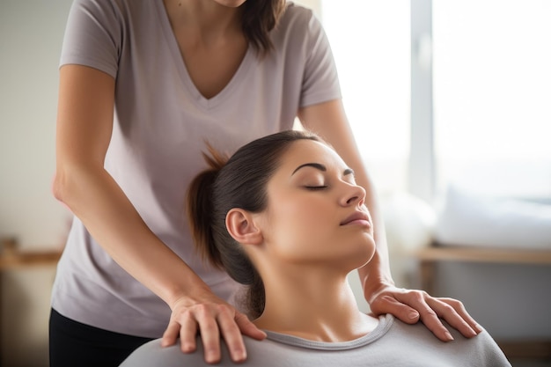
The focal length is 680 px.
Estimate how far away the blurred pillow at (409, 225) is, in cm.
320.7
